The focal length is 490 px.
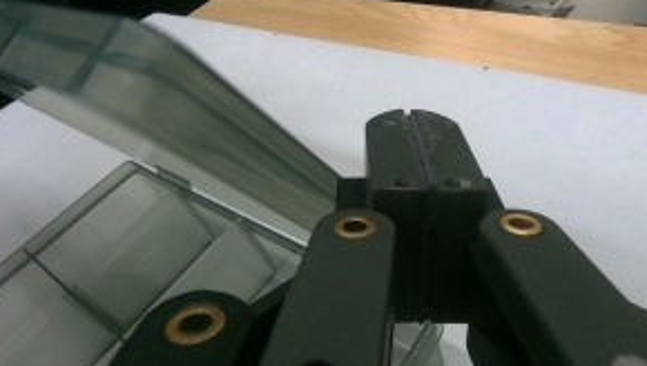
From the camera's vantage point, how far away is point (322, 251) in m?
0.069

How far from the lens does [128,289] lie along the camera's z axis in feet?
0.786

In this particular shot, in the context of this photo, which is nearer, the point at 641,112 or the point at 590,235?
the point at 590,235

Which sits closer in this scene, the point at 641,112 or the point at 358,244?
the point at 358,244

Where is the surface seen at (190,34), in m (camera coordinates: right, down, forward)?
(-0.127, -0.144, 0.478)

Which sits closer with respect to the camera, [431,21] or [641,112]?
[641,112]

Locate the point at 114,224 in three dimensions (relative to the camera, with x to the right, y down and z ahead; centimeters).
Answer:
(-10.9, 2.2, 27.0)

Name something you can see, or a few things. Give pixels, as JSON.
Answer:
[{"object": "tilted lid", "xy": [112, 85]}]

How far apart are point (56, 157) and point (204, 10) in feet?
0.870

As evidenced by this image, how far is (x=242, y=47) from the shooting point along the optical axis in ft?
1.399

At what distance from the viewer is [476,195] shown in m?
0.076

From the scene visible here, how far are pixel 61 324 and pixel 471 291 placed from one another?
201 mm

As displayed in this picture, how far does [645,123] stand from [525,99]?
6.5 centimetres

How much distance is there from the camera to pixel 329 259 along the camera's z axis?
67mm

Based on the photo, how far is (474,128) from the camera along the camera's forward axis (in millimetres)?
270

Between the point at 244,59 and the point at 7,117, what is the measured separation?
0.228 m

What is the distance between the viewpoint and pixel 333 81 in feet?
1.137

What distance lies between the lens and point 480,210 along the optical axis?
0.253ft
